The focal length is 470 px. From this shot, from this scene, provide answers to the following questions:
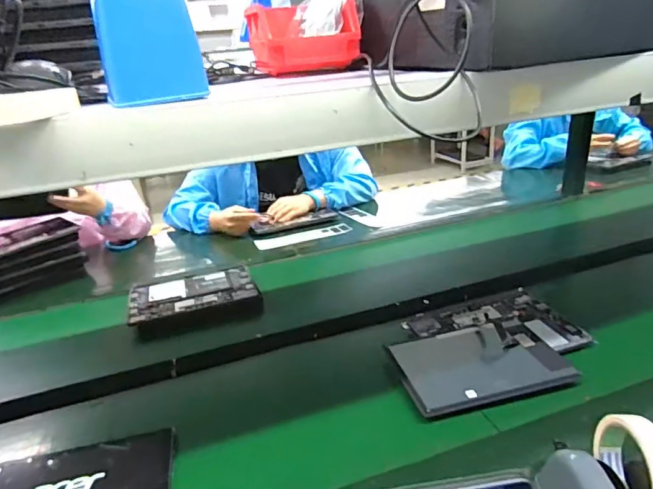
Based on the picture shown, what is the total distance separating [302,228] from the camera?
1.337m

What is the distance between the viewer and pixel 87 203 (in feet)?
3.788

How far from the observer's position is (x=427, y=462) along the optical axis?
1.907ft

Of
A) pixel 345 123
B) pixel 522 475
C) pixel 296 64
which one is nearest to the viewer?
pixel 522 475

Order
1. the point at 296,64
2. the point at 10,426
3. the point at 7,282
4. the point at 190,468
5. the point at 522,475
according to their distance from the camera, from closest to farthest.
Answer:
1. the point at 522,475
2. the point at 296,64
3. the point at 190,468
4. the point at 10,426
5. the point at 7,282

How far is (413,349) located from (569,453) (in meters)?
0.324

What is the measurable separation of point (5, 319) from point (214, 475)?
74.6 centimetres

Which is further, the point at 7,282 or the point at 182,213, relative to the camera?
the point at 182,213

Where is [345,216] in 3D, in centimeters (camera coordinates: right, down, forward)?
(5.5, -8.5, 140.0)

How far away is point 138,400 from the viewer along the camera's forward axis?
2.401ft

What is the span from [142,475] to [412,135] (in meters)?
0.526

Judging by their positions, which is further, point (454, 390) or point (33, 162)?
point (454, 390)

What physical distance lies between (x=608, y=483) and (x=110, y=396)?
666 millimetres

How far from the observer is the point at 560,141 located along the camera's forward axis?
168.9cm

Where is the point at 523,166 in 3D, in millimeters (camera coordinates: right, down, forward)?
(763, -303, 1842)

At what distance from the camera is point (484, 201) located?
58.51 inches

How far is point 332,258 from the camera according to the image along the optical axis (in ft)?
3.752

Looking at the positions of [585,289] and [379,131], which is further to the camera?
[585,289]

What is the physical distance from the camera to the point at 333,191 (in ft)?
4.812

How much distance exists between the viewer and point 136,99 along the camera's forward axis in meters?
0.337

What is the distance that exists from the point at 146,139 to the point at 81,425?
1.791ft

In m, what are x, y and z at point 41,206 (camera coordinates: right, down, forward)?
(-0.710, -0.094, 1.139)

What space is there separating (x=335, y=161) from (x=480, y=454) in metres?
1.099
